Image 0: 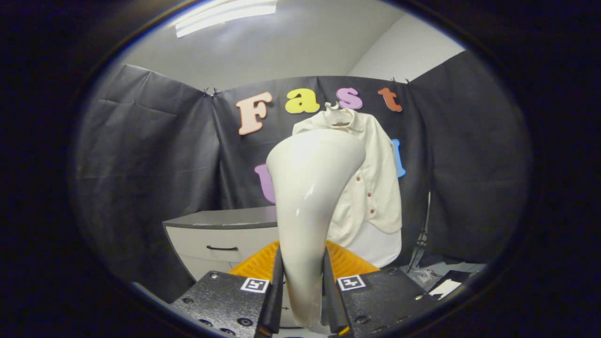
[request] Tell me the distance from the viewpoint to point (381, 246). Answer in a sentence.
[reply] Its depth is about 18.3 inches.
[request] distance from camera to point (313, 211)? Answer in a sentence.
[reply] The camera is 4.2 inches from point (313, 211).
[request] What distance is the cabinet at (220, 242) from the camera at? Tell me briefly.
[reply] Somewhere near 14.4 inches.
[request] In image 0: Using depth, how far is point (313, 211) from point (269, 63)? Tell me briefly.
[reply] About 93.2 inches.
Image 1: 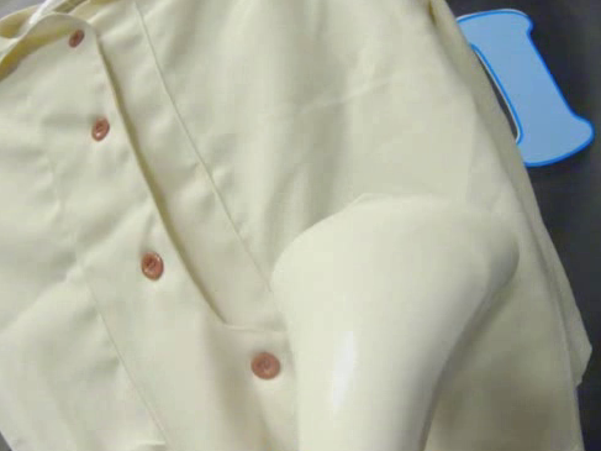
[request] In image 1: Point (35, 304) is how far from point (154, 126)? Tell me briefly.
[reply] ~5.6 inches
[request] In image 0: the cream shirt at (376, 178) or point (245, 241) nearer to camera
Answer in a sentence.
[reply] Point (245, 241) is nearer the lens.
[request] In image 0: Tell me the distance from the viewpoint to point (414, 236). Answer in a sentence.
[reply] The depth is 34.1 inches.
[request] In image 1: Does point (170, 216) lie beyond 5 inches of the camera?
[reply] yes
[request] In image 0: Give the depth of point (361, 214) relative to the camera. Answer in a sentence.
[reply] It's 19.4 inches away.
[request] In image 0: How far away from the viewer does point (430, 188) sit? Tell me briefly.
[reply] About 35.5 inches.
